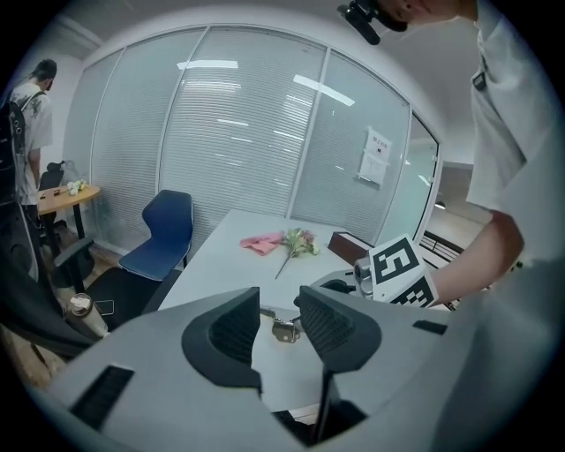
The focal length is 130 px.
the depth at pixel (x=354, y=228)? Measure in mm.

1240 millimetres

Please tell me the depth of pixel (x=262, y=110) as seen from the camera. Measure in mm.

785 millimetres

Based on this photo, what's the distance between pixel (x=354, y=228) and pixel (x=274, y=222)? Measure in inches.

33 inches

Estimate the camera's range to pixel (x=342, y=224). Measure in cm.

120 centimetres

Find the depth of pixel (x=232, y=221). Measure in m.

0.74 metres

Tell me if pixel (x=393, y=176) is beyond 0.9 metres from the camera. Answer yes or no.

yes

